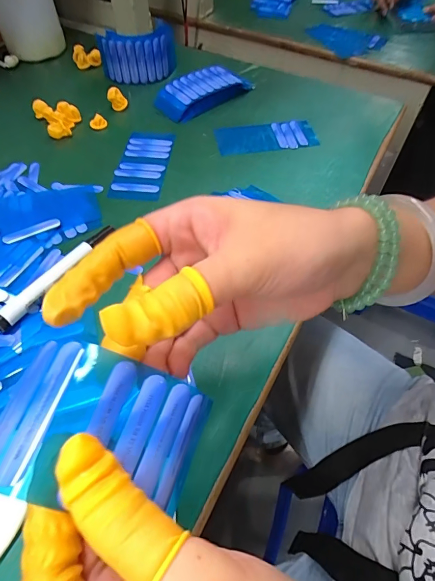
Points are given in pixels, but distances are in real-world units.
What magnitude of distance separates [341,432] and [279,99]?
44.2 cm

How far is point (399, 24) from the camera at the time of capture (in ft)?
2.173

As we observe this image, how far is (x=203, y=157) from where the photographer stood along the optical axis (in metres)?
0.422

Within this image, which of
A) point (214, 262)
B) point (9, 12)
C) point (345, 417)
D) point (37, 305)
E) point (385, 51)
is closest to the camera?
point (214, 262)

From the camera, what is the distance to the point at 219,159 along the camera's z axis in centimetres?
42.4

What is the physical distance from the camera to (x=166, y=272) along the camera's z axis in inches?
7.10

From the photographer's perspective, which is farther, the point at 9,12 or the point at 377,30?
the point at 377,30

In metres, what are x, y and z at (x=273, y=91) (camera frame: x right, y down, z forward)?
(0.077, -0.276, 0.506)

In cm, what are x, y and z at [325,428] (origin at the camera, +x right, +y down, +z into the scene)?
(13.5, 17.3, 45.6)

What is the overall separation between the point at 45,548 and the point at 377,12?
898mm

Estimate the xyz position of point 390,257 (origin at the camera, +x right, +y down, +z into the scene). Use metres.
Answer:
(0.092, -0.018, 0.195)

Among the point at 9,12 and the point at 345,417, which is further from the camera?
the point at 9,12

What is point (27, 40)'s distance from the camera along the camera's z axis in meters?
0.551

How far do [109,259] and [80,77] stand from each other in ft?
1.691

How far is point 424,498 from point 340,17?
816mm

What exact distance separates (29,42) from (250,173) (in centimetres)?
43.3

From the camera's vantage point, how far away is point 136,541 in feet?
0.353

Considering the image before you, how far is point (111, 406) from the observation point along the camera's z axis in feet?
0.443

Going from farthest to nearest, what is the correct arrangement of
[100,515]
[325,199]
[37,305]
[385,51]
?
[385,51] > [325,199] > [37,305] > [100,515]

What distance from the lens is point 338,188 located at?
0.401 metres

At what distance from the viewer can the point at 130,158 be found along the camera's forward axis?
0.419 meters

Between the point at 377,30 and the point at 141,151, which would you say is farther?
the point at 377,30
